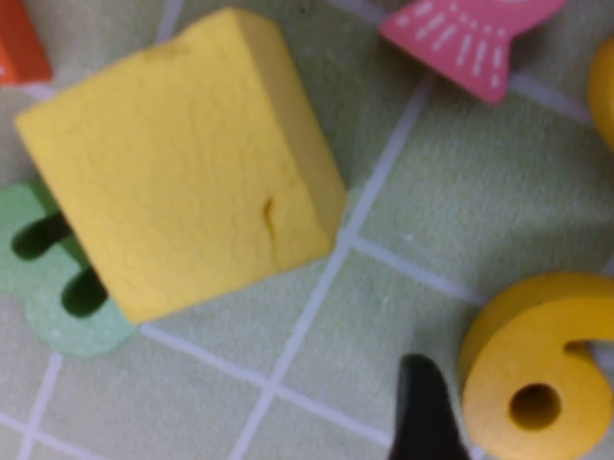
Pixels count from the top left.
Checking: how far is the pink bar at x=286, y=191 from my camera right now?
Can't see any pink bar
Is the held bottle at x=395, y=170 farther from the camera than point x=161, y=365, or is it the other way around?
No held bottle in view
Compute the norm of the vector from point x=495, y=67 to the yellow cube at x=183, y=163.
About 0.053 meters
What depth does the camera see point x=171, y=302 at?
About 0.093 meters
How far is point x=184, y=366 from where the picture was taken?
About 0.141 meters
